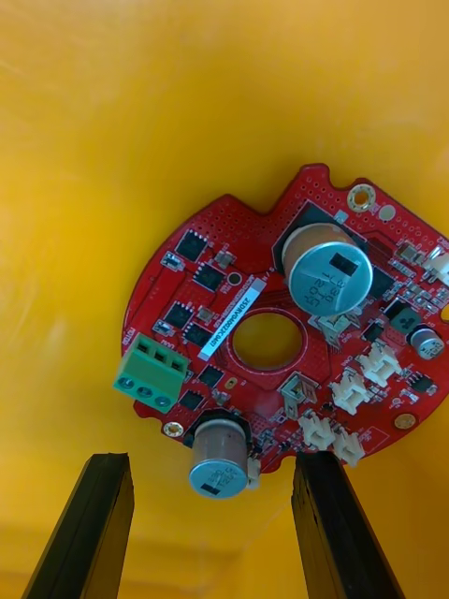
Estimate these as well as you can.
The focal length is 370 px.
Give me the depth of the spot at pixel (148, 188). Use a full sentence.

The distance from the camera to the spot at pixel (148, 188) is 82 mm.

Out of the spot at pixel (29, 241) and the spot at pixel (67, 470), which one is the farther away? Use a full sentence.

Between the spot at pixel (29, 241) and the spot at pixel (67, 470), the more distant from the lens is the spot at pixel (67, 470).

Along the viewing direction, how far away is the spot at pixel (151, 270)? Use a full sentence.

The spot at pixel (151, 270) appears at a camera distance of 89 mm.

If you stretched a string from the spot at pixel (369, 87) straight to the spot at pixel (148, 188), how long would it be? Use a full sentence.

The Euclidean distance from the spot at pixel (369, 87) to the spot at pixel (148, 188) measures 51 mm.

Estimate, in the real 3D scene, the distance from the spot at pixel (305, 276) to the spot at pixel (29, 241). Use a full sentence.

The estimated distance from the spot at pixel (29, 241) to the spot at pixel (305, 276) is 63 mm.

